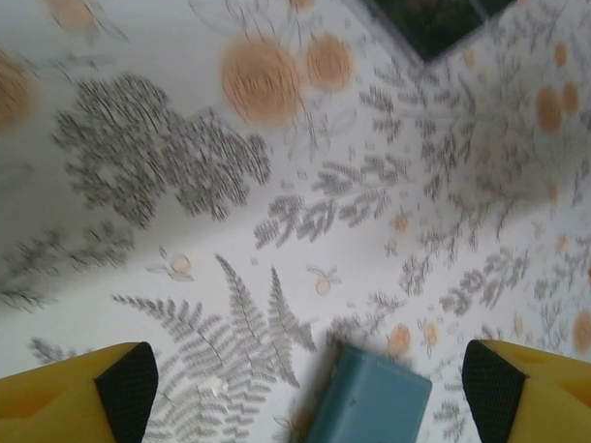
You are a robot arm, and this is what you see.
Say how much deeper the point at x=351, y=198 sits than the point at x=240, y=390. Report lengths in m. 0.03 meters
Say how much deeper the point at x=453, y=304 sits than the point at x=123, y=41. Report lengths in m. 0.10 meters
Estimate the distance from the camera to the point at x=278, y=219. Report lengths in m. 0.18 meters
If you stretched a string from the point at x=368, y=401 straight to the point at x=240, y=287, how long would it be (m)? 0.09 meters
What's the depth of the point at x=240, y=287 in this frame (m)? 0.17 meters
distance camera the point at x=368, y=401
Report lengths in m. 0.19 meters
